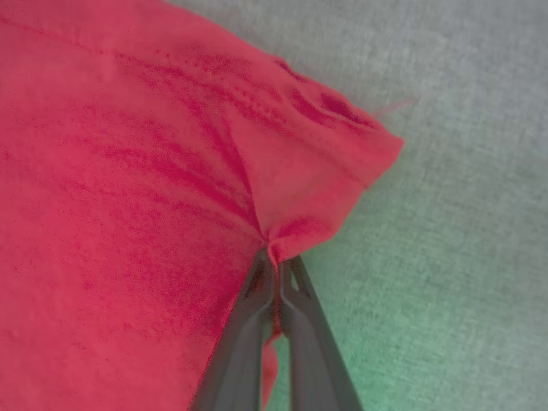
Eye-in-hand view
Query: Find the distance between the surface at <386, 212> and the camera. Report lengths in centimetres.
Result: The depth is 11.3 cm.
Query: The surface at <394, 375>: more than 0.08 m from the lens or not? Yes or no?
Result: yes
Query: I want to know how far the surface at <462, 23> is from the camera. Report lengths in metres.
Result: About 0.111 m.
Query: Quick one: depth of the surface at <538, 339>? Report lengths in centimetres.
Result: The depth is 12.4 cm.
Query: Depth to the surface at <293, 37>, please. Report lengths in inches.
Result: 4.3 in from the camera.
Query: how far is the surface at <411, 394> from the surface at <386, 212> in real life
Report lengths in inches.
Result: 3.3 in
